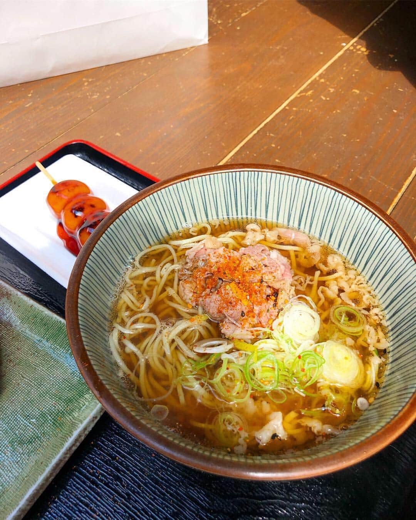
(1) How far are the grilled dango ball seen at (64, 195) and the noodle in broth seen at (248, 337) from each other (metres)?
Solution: About 0.165 metres.
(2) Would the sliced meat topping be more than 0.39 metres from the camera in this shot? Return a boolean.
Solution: false
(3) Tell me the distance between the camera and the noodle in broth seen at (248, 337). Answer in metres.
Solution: The depth is 0.298 metres.
